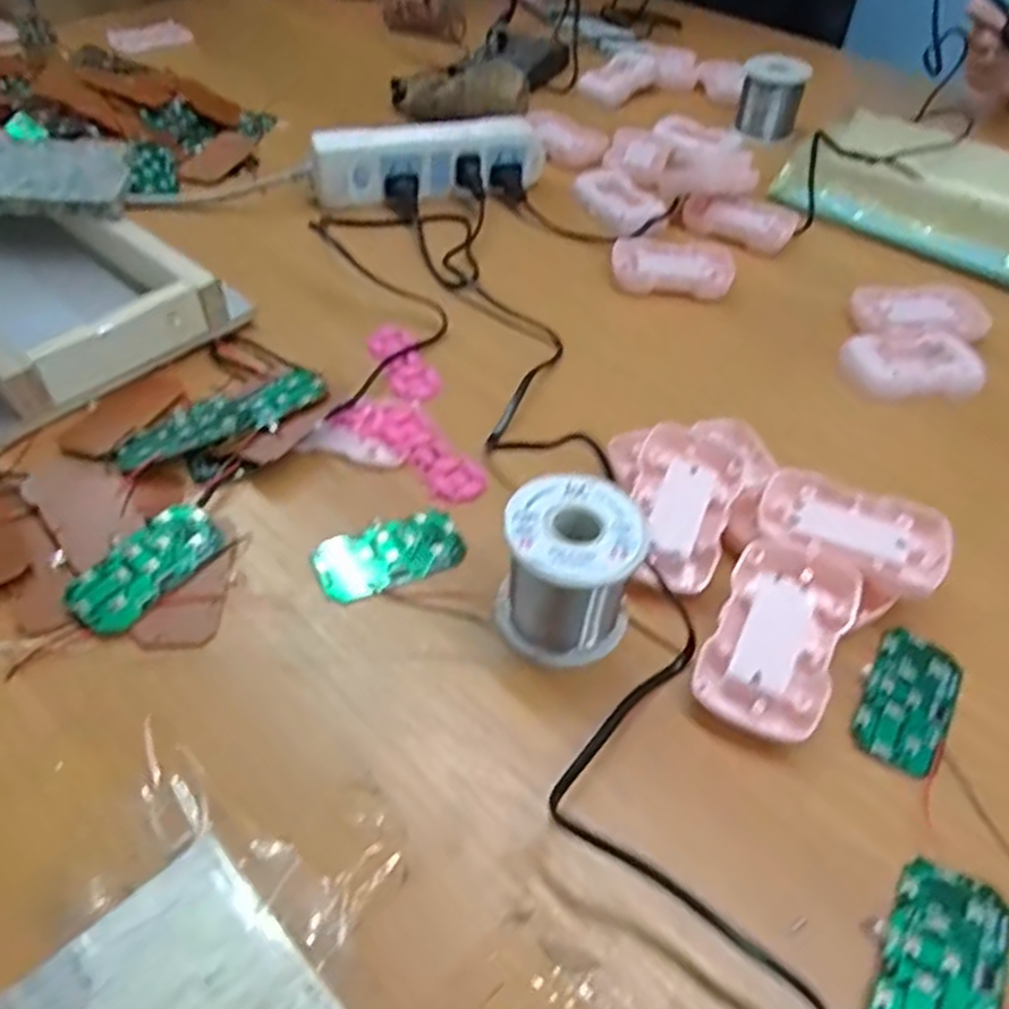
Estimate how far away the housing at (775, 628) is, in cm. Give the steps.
Edges: (815, 545), (750, 734)
Physical size ≈ 9.1 cm
Size in the image = √((815 − 750)² + (734 − 545)²) = 200 px
Focal length ≈ 810 px
Distance = focal length × physical size / size in the image = 810 × 9.1 / 200 = 36.9 cm
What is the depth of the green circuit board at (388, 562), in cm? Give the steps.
Edges: (316, 580), (460, 533)
Physical size ≈ 7.6 cm
Size in the image = √((460 − 316)² + (580 − 533)²) = 151 px
Distance = focal length × physical size / size in the image = 810 × 7.6 / 151 = 40.8 cm
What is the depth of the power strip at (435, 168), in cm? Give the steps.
Edges: (311, 170), (545, 153)
Physical size ≈ 19.2 cm
Size in the image = √((545 − 311)² + (170 − 153)²) = 235 px
Distance = focal length × physical size / size in the image = 810 × 19.2 / 235 = 66.2 cm
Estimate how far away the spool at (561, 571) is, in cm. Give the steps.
Edges: (571, 474), (571, 667)
Physical size ≈ 8.8 cm
Size in the image = 667 − 474 = 193 px
Distance = focal length × physical size / size in the image = 810 × 8.8 / 193 = 36.9 cm
